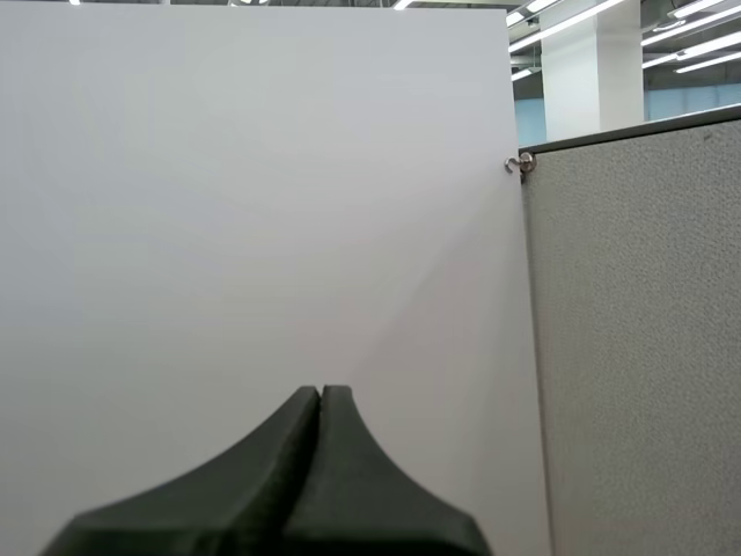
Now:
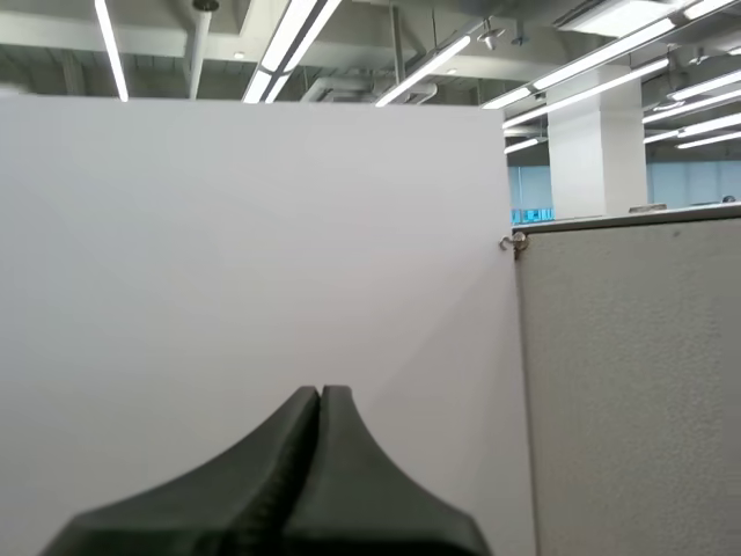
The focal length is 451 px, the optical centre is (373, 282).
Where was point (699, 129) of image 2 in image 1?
[699, 50]
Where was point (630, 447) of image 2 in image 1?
[645, 371]
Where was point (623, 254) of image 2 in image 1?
[643, 166]
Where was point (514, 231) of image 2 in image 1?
[520, 151]
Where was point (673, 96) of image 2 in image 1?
[674, 14]
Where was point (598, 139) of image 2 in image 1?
[593, 66]
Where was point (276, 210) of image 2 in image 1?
[260, 134]
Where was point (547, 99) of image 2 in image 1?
[540, 24]
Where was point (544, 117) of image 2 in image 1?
[538, 44]
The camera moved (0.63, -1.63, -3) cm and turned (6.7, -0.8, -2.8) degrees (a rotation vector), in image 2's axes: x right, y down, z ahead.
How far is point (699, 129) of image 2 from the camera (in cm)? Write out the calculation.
In image 1: (699, 50)
Lens distortion: small
Without the rotation = (699, 50) rotated by (-6.7, 0.8, 2.8) degrees = (702, 127)
Parallax in x = 702 - 699 = 3 px, too small to triangulate
Estimated depth ≈ 445.2 cm
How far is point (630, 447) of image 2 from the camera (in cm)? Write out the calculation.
In image 1: (645, 371)
Lens distortion: small
Without the rotation = (645, 371) rotated by (-6.7, 0.8, 2.8) degrees = (657, 442)
Parallax in x = 657 - 630 = 27 px
Pixels from centre = 657 - 373 = 284 px
Depth = (focal length * move right - pixels from centre * move ahead) / parallax = (451 * 0.63 - 284 * (-3)) / 27 = (284.13 - (-852)) / 27 = 1136.13 / 27 = 42.1 cm
